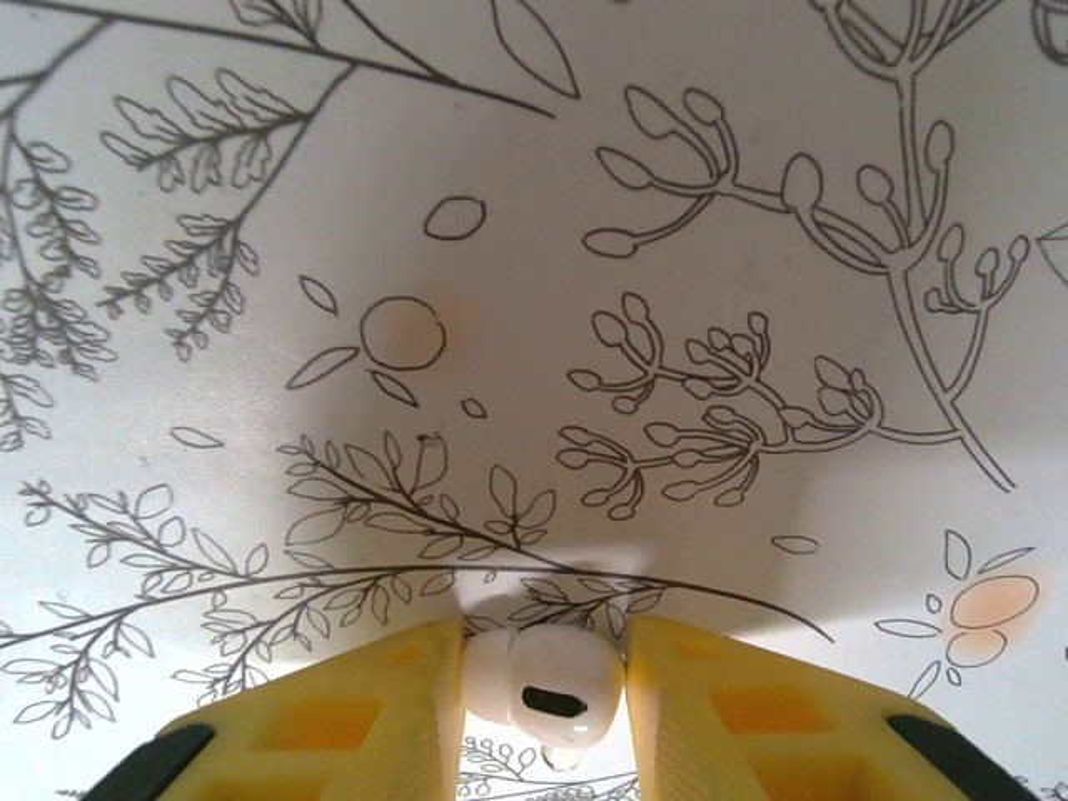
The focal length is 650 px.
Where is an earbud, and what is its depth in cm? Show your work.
Position in the image: (546, 680)
Edges: (477, 636), (610, 725)
Apparent size = sqrt((610 - 477)^2 + (725 - 636)^2) = 160 px
True size ≈ 2.2 cm
Depth = focal length * true size / apparent size = 650 * 2.2 / 160 = 8.9 cm
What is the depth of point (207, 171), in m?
0.06
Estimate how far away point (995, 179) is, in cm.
6.6
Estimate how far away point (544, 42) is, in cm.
5.8
